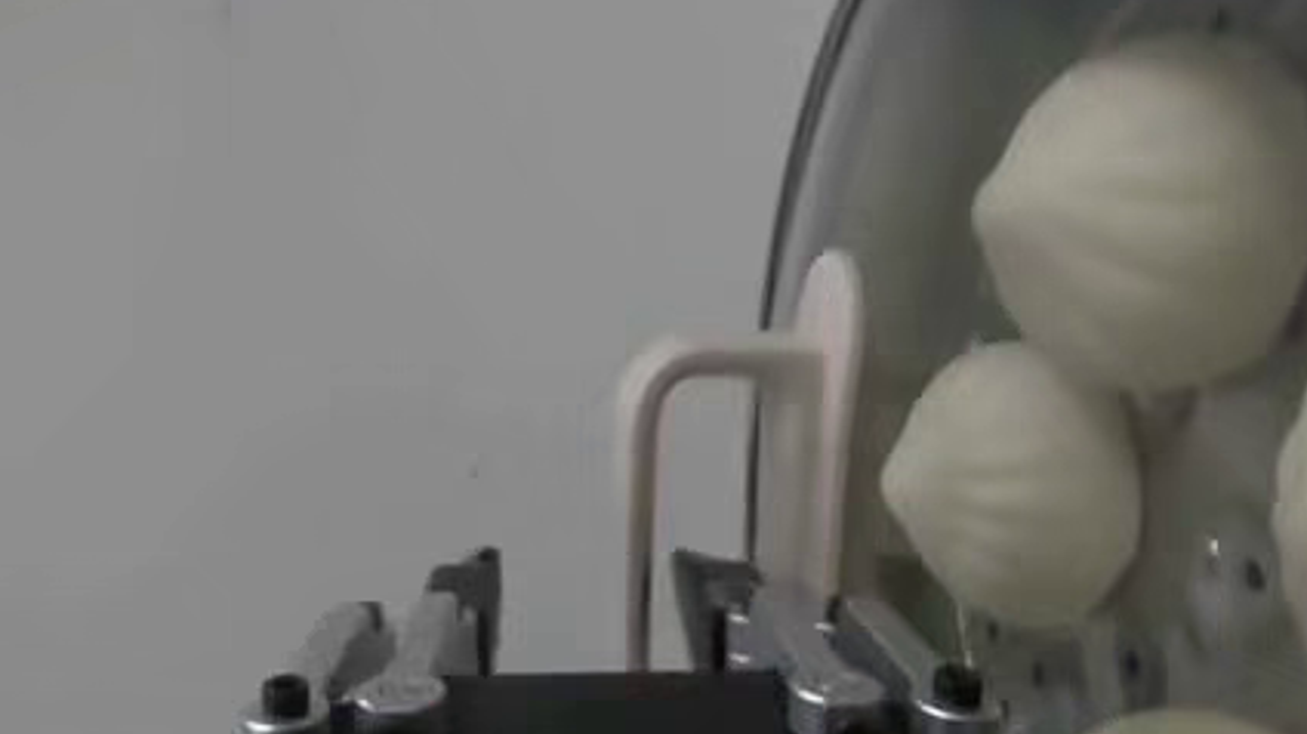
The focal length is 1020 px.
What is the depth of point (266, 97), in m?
0.499
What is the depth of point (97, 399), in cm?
51.1
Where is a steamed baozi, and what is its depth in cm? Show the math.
Position in the image: (1148, 211)
Edges: (1106, 55), (1213, 377)
Span in pixels = sqrt((1213 - 1106)^2 + (377 - 55)^2) = 339 px
Actual span: about 7.3 cm
Distance = focal length * actual span / span in pixels = 1020 * 7.3 / 339 = 22.0 cm
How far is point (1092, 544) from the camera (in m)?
0.245
